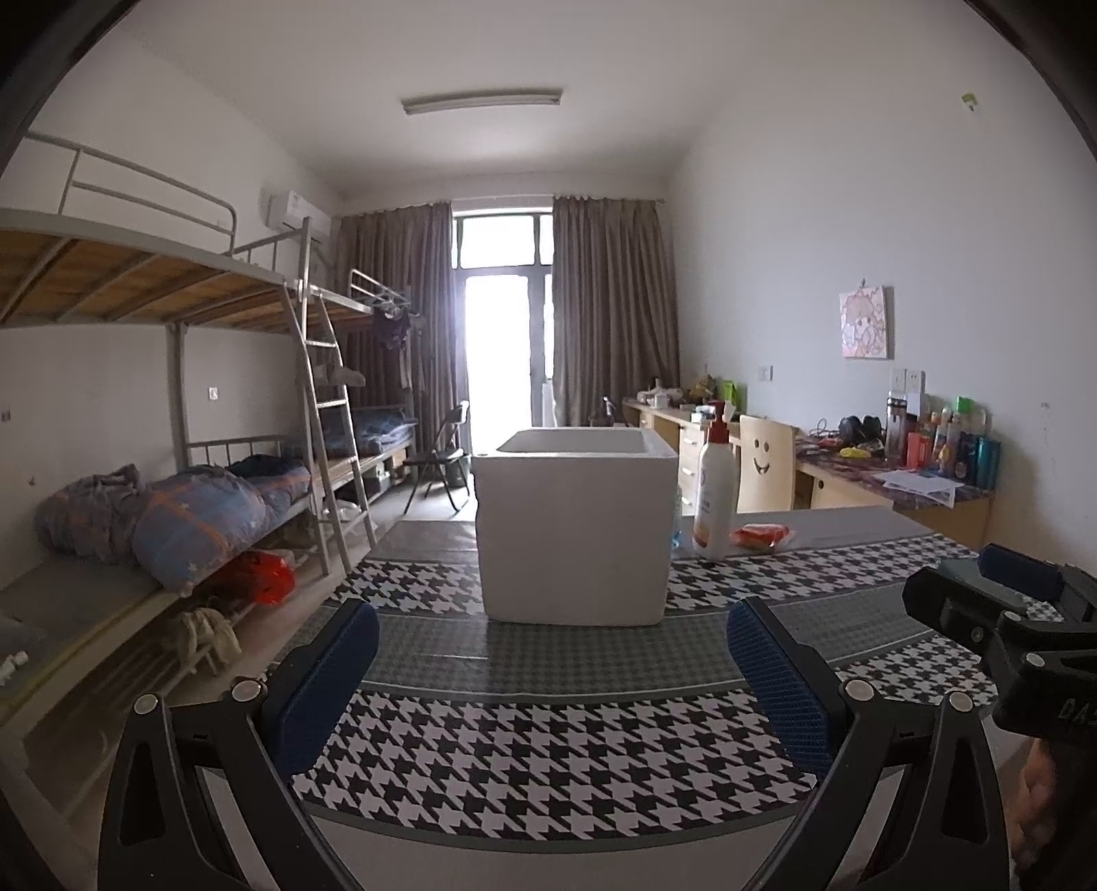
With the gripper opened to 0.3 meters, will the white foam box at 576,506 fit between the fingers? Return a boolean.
true

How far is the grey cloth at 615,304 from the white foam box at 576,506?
3.78 meters

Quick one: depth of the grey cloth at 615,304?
3.70 meters

